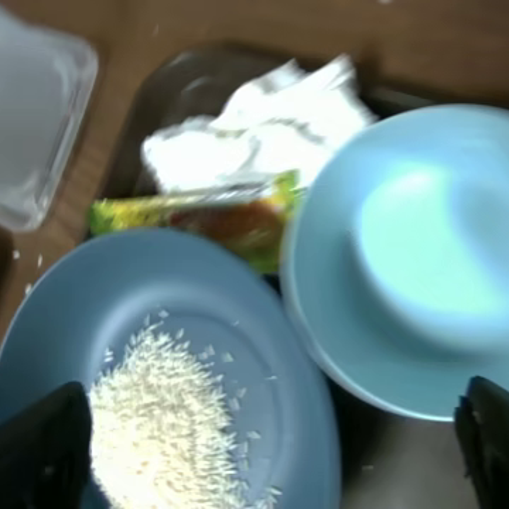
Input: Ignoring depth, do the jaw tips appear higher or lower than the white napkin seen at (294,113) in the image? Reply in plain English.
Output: The jaw tips are lower in the image.
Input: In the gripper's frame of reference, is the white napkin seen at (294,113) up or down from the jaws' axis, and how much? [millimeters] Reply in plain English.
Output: In the gripper frame, the vertical correction needed to align with the white napkin seen at (294,113) is 40 mm up.
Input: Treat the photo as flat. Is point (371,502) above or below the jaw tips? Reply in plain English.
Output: Point (371,502) appears below the jaw tips in the photo.
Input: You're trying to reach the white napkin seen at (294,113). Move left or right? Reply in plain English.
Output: To center on the white napkin seen at (294,113), the arm must translate right.
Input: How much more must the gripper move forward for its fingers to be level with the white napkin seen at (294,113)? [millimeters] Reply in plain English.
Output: Depth-wise, along the approach, the white napkin seen at (294,113) lies in front of the fingers by 157 mm.
